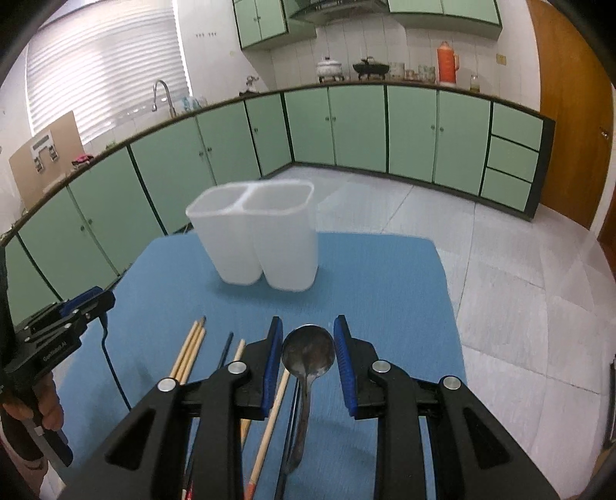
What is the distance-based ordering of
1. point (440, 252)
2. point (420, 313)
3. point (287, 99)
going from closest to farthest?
1. point (420, 313)
2. point (440, 252)
3. point (287, 99)

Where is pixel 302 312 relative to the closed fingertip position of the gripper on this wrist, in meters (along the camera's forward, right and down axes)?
(0.150, -0.008, 0.025)

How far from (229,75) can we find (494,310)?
8.819ft

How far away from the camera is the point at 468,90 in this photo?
0.88 meters

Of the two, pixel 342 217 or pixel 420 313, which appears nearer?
pixel 420 313

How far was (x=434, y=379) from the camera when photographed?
191 mm

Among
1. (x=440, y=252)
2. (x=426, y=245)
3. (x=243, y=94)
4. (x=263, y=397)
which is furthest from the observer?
(x=243, y=94)

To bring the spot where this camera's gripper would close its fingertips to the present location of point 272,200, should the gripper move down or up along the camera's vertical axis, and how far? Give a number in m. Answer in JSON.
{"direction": "up", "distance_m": 0.107}

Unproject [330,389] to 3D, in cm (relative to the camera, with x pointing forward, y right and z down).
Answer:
(20.4, 2.1, 12.3)

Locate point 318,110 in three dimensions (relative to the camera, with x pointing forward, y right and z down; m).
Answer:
(1.623, 0.082, -1.217)

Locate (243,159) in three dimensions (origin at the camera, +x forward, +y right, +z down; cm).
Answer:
(165.4, -49.7, -78.8)

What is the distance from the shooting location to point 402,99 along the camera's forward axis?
3.933ft

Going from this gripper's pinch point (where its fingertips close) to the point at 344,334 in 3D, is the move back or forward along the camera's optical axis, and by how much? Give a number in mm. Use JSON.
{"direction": "back", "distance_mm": 28}

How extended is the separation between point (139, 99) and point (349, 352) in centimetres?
212.5

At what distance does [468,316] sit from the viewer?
2.430ft

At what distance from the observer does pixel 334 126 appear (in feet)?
5.41

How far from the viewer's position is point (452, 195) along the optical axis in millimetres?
1417

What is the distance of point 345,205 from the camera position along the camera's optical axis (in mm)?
1443

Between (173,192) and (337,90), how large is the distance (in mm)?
1368

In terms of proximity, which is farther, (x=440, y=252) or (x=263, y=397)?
(x=440, y=252)

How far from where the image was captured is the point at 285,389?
209 millimetres

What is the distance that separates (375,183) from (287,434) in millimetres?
1736

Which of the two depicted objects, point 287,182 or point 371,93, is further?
point 371,93

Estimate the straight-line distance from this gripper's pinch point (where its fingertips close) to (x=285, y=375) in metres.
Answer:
0.12

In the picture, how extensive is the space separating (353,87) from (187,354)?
1.80 metres

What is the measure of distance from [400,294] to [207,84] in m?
2.32

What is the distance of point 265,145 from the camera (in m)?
1.78
